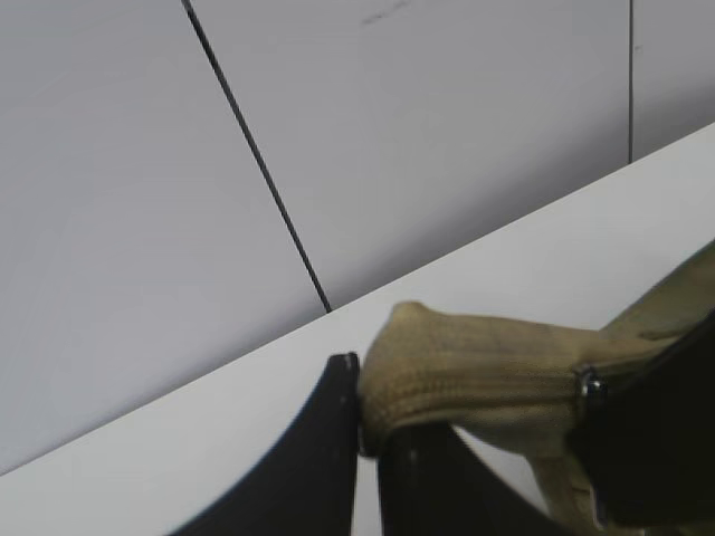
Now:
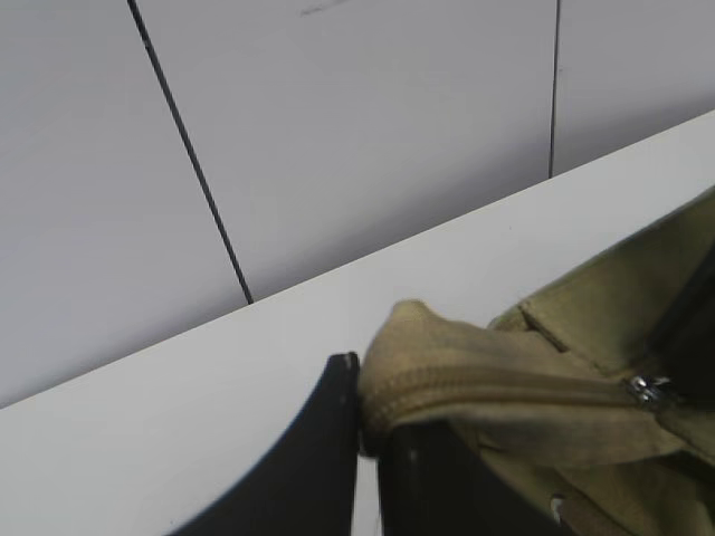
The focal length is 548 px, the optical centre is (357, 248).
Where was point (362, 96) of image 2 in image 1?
[428, 99]
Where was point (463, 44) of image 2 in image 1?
[530, 34]
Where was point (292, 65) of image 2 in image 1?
[356, 76]
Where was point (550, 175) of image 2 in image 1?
[629, 160]
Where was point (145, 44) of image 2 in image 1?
[217, 73]
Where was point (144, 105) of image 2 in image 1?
[219, 131]
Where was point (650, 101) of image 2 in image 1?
out of view
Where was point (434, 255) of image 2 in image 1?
[510, 254]
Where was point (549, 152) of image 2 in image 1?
[628, 135]
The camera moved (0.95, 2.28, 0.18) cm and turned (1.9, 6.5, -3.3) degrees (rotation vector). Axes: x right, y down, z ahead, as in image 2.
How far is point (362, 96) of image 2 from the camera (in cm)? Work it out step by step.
Match in image 1: (428, 99)
Lens distortion: small
Without the rotation = (428, 99) rotated by (-1.9, -6.5, 3.3) degrees = (373, 122)
Parallax in y = 122 - 96 = 26 px
Pixels from centre = 122 - 248 = -126 px
Depth = (focal length * move down - pixels from centre * move ahead) / parallax = (548 * 2.28 - (-126) * 0.18) / 26 = (1249.44 - (-22.68)) / 26 = 1272.12 / 26 = 48.9 cm
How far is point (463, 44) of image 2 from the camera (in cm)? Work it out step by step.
Match in image 1: (530, 34)
Lens distortion: small
Without the rotation = (530, 34) rotated by (-1.9, -6.5, 3.3) degrees = (473, 69)
Parallax in y = 69 - 44 = 25 px
Pixels from centre = 69 - 248 = -179 px
Depth = (focal length * move down - pixels from centre * move ahead) / parallax = (548 * 2.28 - (-179) * 0.18) / 25 = (1249.44 - (-32.22)) / 25 = 1281.66 / 25 = 51.3 cm
